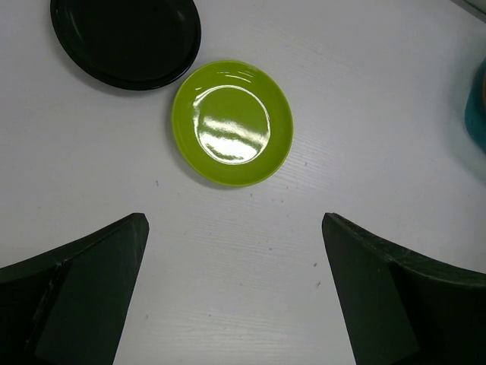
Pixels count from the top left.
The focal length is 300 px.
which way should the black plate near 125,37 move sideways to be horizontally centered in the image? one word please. right
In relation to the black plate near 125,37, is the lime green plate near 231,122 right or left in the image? right
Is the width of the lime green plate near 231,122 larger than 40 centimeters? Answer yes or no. No.
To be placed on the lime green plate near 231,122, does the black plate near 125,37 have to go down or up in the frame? down
